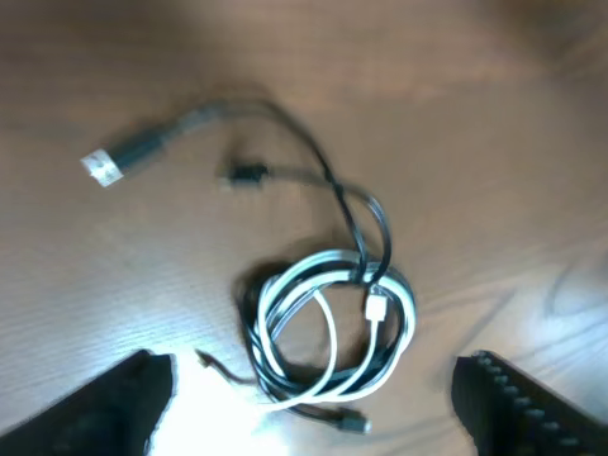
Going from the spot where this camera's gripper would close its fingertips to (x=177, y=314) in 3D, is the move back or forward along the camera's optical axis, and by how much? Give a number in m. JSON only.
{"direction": "forward", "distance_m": 0.149}

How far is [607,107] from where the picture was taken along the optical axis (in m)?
0.412

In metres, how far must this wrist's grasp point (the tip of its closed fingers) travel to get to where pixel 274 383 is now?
0.171

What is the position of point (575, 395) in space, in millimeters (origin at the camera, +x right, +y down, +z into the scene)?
(274, 169, 404)

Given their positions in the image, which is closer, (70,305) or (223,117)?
(70,305)

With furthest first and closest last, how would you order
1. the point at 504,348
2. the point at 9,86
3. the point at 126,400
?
1. the point at 504,348
2. the point at 9,86
3. the point at 126,400

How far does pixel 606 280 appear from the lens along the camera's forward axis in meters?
0.419

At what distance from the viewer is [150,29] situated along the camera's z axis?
23.3cm

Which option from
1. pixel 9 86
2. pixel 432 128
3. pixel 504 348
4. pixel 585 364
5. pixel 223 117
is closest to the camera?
pixel 9 86

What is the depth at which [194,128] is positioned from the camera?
0.803 ft

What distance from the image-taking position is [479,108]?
13.31 inches

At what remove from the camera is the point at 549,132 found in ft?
1.230

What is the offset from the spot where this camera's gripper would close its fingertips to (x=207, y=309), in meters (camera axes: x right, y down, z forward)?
(-0.060, 0.016, 0.156)

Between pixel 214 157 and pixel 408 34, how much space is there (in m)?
0.177

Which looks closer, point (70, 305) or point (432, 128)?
point (70, 305)

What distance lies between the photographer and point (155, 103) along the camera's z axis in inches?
9.26

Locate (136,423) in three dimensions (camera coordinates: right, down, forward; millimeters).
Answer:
(-34, 40, 85)

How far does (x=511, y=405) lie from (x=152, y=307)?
20.7 cm

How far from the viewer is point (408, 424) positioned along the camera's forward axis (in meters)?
0.317

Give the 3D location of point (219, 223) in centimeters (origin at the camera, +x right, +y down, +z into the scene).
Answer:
(-5.1, -0.3, 25.3)

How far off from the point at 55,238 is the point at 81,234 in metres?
0.012

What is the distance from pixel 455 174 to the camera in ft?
1.079

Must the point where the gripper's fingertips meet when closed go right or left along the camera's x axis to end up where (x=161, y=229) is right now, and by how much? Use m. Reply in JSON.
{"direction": "left", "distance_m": 0.083}

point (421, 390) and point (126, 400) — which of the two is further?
point (421, 390)

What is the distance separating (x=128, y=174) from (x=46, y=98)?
0.177 ft

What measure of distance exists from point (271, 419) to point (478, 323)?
0.190 m

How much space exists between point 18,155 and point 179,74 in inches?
3.71
